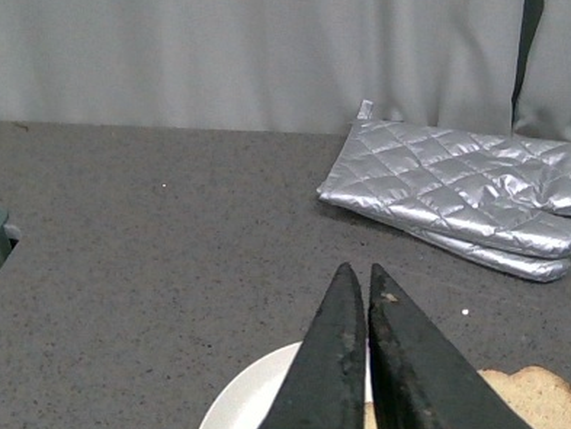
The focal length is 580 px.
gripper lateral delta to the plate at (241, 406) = Left 4.4 cm
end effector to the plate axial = 16.0 cm
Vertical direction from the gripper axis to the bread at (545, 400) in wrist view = Down
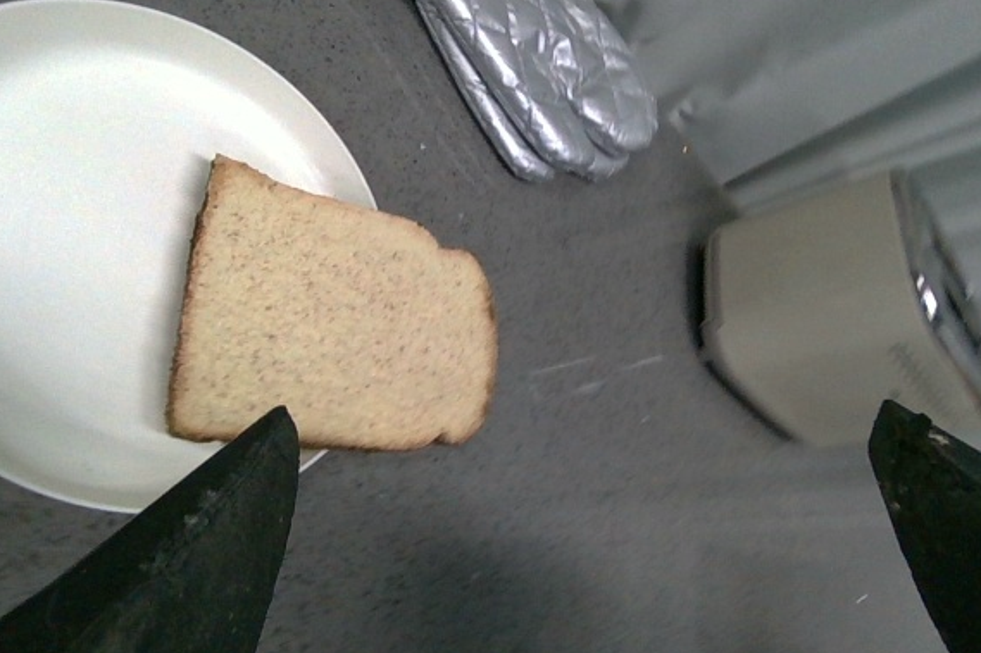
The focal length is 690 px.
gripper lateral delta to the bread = Left 8.4 cm
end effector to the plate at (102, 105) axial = 17.6 cm
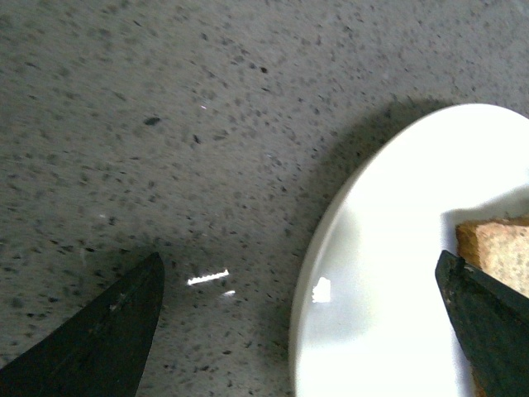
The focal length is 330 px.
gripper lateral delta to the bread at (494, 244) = Right 8.9 cm
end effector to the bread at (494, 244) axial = 3.4 cm
